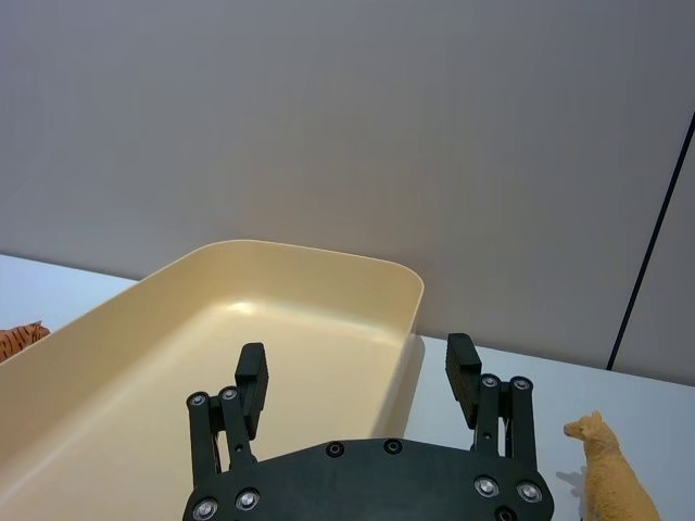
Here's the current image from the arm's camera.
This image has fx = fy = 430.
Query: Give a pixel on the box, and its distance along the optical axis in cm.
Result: x=315, y=256, 45.4 cm
